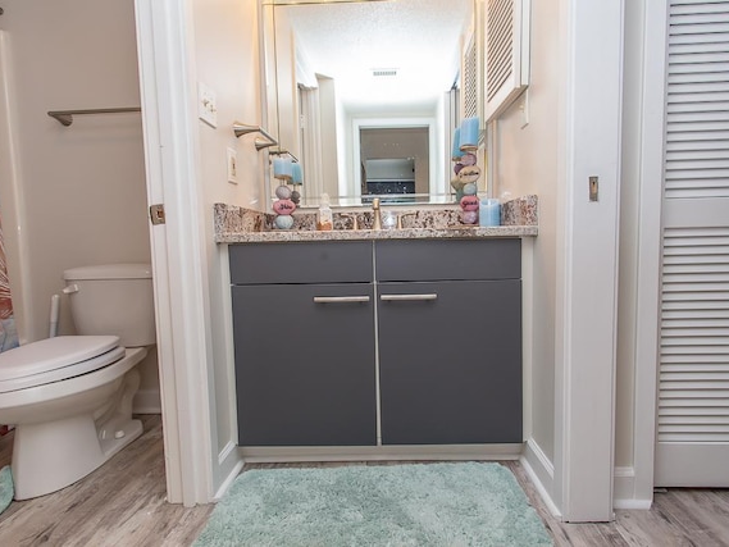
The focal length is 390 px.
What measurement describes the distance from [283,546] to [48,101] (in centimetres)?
211

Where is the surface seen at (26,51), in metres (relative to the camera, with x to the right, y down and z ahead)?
(-1.53, -1.00, 1.83)

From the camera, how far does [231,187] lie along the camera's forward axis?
1465 mm

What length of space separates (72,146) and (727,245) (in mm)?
2575

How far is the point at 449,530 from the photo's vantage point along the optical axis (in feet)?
3.43

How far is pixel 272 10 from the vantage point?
1.84 m

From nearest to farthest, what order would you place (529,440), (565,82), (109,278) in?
(565,82)
(529,440)
(109,278)

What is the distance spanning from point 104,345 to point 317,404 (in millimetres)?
791

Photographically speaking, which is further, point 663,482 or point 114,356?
point 114,356

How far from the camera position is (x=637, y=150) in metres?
1.04

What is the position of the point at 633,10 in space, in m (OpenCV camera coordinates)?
(0.73, -0.71, 1.02)

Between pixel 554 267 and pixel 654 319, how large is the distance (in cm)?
31

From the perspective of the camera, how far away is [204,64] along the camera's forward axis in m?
1.26

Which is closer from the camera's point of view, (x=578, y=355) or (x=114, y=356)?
(x=578, y=355)

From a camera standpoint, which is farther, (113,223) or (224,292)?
(113,223)

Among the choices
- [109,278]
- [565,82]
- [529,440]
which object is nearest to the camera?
[565,82]

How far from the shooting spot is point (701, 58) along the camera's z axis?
1.05 m

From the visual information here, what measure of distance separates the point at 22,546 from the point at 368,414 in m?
1.01

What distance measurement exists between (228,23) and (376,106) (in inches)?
27.5

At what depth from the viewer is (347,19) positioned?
182 centimetres

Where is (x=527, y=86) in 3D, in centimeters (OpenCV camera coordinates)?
(56, -64, 130)

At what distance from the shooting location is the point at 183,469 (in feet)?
4.01

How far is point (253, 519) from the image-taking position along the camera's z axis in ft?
3.72
